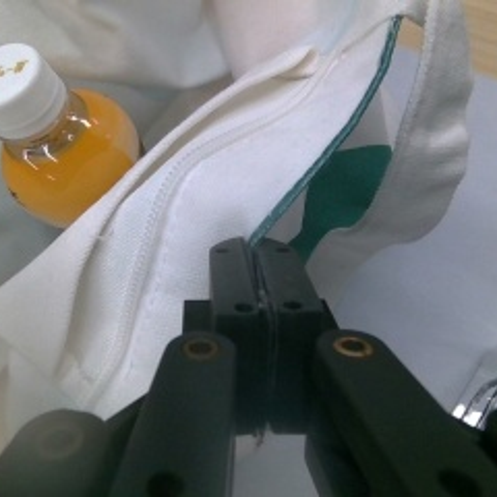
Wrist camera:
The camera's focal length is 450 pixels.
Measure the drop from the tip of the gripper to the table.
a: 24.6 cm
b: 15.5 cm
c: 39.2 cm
b

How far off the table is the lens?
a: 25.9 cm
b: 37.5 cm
a

